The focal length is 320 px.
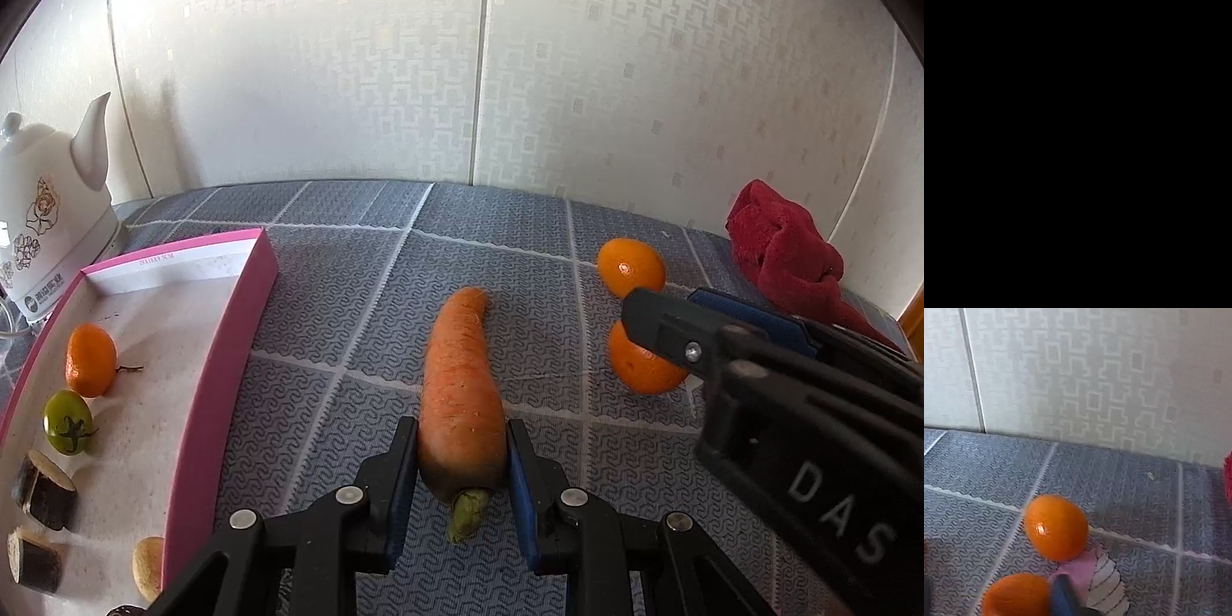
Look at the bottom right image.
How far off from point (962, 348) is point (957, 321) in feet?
0.081

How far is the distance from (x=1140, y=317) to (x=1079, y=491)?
12.9cm

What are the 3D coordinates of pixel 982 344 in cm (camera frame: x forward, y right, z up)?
(23.5, -7.2, 9.7)

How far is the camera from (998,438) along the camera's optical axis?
0.270m

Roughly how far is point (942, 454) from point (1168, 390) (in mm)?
191

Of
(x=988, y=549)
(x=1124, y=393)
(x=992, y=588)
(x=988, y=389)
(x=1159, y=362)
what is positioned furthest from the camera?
(x=988, y=389)

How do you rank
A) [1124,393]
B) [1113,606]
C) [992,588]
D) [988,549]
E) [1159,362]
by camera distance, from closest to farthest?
[992,588]
[1113,606]
[988,549]
[1159,362]
[1124,393]

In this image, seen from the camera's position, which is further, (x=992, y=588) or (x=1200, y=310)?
(x=1200, y=310)

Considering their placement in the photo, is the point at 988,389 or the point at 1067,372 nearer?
the point at 1067,372

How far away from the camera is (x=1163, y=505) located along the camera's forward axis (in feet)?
0.697

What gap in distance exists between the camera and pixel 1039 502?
0.170 metres

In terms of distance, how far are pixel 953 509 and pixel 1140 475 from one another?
0.139 metres

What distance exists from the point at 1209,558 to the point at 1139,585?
0.050 meters

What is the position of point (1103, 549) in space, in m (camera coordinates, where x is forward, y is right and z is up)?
(0.182, 0.016, -0.051)

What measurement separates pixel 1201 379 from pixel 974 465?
0.187 meters

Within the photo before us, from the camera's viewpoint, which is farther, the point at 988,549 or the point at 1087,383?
the point at 1087,383

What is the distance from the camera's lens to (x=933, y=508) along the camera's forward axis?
20.2cm

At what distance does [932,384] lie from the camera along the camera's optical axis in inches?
10.52

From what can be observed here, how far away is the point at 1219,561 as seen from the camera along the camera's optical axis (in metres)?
0.175

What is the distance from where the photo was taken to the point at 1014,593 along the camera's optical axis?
119 millimetres

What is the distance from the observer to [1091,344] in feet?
0.715

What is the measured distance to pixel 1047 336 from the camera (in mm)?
221

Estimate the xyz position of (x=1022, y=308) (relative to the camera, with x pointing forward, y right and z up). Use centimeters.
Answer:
(21.1, -3.4, 11.4)
